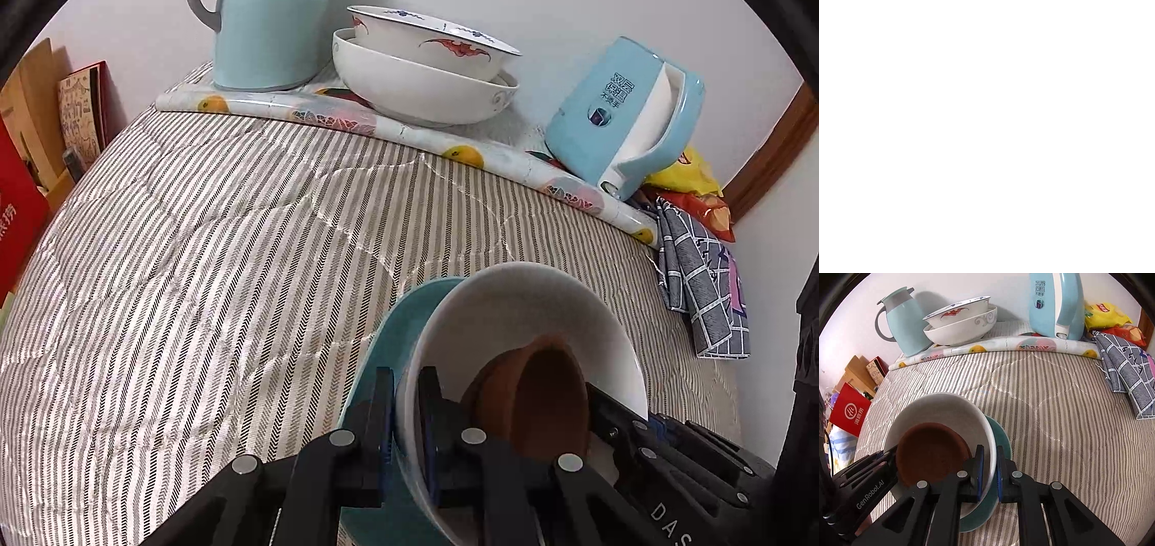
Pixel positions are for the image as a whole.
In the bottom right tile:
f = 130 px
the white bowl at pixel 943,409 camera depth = 131 millimeters.
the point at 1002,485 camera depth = 70 millimeters.
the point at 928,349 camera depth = 306 millimeters.
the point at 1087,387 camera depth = 173 millimeters.
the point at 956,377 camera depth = 237 millimeters.
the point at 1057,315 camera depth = 167 millimeters.
